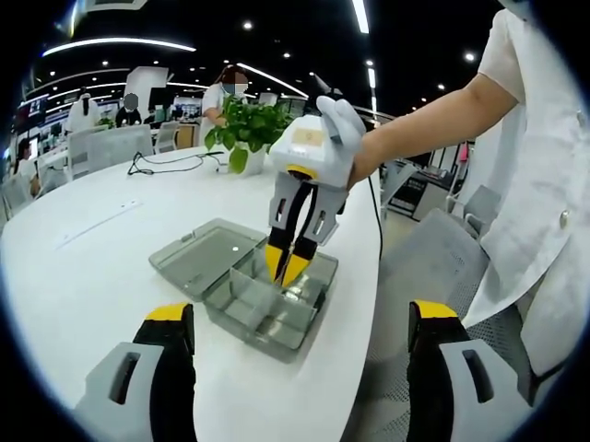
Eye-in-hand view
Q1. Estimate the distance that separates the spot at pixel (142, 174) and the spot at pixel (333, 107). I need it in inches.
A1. roughly 30.6 in

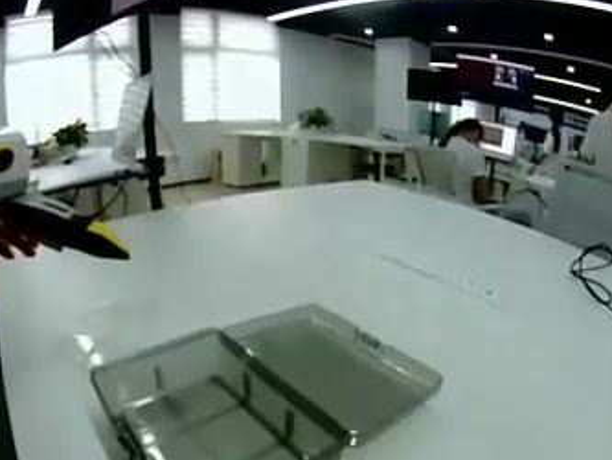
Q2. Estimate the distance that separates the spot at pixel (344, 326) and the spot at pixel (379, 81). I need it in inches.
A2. roughly 249.6 in

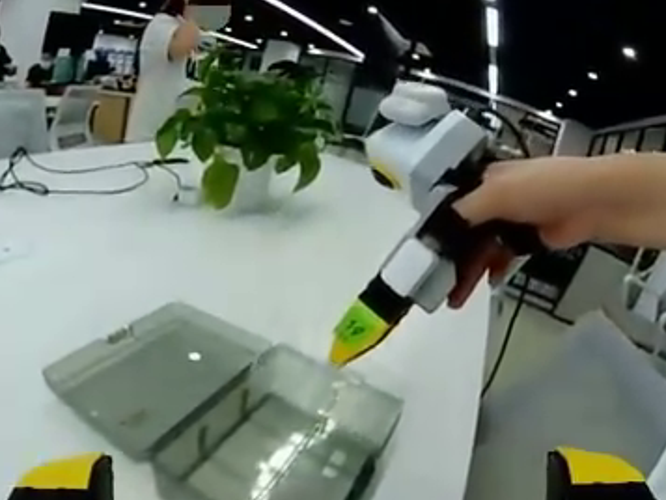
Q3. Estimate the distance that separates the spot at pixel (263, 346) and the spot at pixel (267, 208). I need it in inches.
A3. roughly 21.4 in

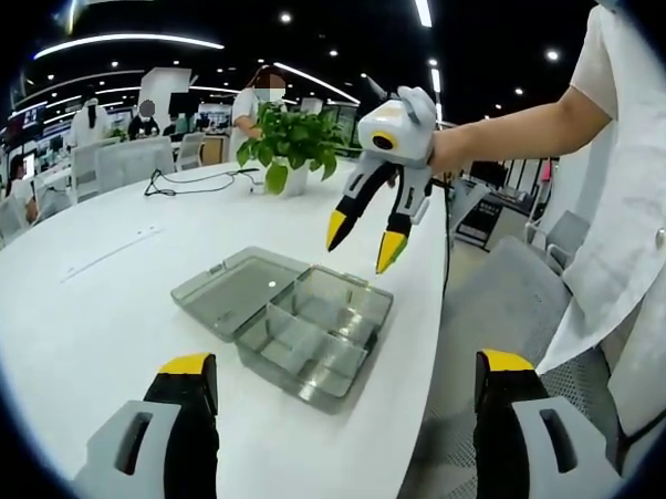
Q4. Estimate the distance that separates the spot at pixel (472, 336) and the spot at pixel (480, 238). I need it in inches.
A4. roughly 111.5 in

